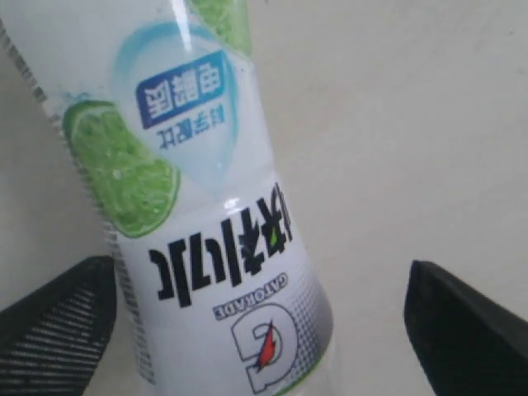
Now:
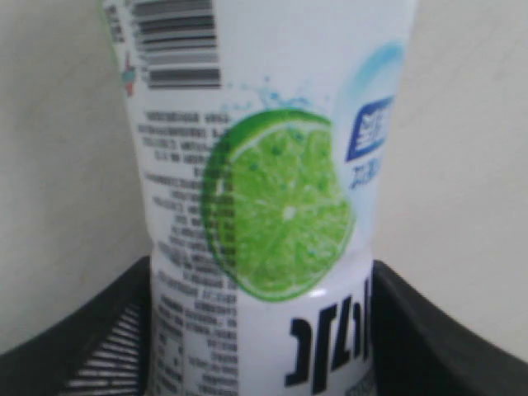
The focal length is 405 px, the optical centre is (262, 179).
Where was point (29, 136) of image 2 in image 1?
hidden
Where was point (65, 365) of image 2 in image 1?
on the gripper
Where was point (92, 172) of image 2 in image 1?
hidden
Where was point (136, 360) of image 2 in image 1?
on the gripper
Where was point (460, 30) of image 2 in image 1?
out of view
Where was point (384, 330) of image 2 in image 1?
on the gripper
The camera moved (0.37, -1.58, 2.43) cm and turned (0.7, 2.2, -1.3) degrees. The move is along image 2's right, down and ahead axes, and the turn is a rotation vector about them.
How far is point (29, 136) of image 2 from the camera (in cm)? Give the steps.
In image 1: hidden, so can't triangulate
Depth by eye ≈ 13.6 cm
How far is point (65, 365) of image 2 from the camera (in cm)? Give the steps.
In image 1: it moves with the camera, so can't triangulate
Depth by eye ≈ 6.5 cm
